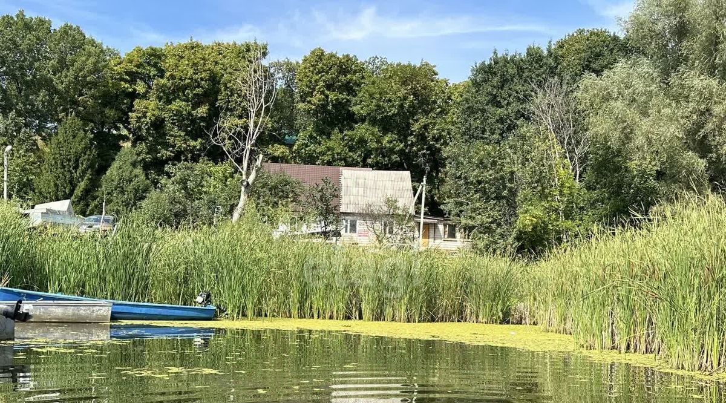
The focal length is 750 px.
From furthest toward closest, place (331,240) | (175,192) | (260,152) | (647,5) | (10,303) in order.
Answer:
(260,152), (175,192), (647,5), (331,240), (10,303)

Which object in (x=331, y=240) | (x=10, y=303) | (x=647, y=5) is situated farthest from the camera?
(x=647, y=5)

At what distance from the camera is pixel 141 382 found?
8477 millimetres

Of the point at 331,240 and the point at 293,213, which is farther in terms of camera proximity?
the point at 293,213

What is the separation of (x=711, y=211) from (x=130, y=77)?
4285 cm

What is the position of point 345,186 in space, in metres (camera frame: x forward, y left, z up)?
(44.12, 1.05, 0.88)

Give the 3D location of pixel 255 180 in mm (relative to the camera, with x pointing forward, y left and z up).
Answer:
(32062, 4633, 895)

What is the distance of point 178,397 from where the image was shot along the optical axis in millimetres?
7707

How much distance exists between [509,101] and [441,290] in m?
29.0

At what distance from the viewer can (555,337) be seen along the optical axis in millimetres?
14273

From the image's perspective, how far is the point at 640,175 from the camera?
2791 cm

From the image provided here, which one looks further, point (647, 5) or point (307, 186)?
point (307, 186)

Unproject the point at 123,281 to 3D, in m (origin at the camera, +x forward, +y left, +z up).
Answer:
(15.73, 5.05, -1.68)

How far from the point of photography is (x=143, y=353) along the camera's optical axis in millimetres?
10734

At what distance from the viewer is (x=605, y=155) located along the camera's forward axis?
28.8 m

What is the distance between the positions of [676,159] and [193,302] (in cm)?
1610

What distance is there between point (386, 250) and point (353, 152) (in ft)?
109

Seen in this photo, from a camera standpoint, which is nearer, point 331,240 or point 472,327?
point 472,327

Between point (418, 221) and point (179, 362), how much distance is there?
113 ft

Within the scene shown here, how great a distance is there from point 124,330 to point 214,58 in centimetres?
3725

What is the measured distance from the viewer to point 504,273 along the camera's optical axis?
669 inches

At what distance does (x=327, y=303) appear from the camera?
16.3 m

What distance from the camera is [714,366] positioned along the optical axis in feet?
31.6
